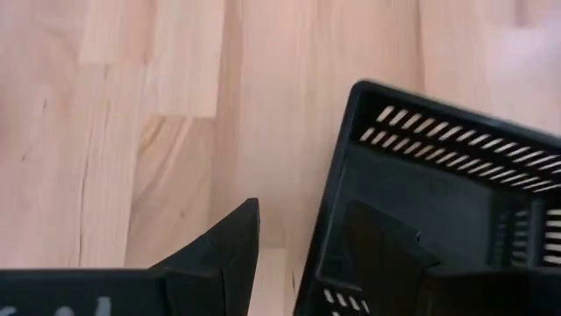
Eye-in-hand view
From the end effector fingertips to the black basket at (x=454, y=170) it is 0.119 m.
